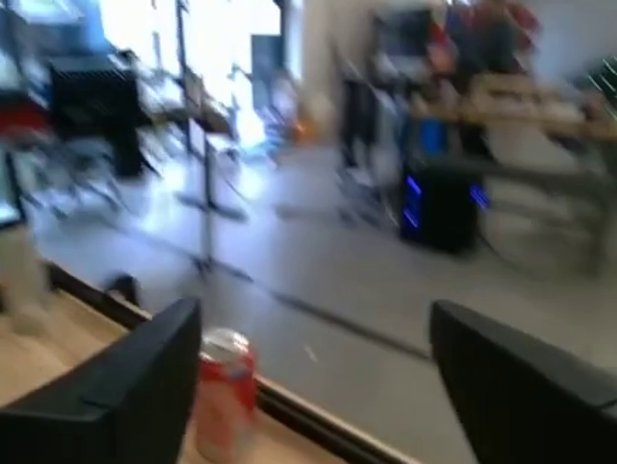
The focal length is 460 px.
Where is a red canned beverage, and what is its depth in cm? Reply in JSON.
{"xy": [227, 385], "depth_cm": 40.5}
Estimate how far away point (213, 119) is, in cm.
306.2
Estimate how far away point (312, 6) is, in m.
4.707
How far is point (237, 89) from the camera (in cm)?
479.3
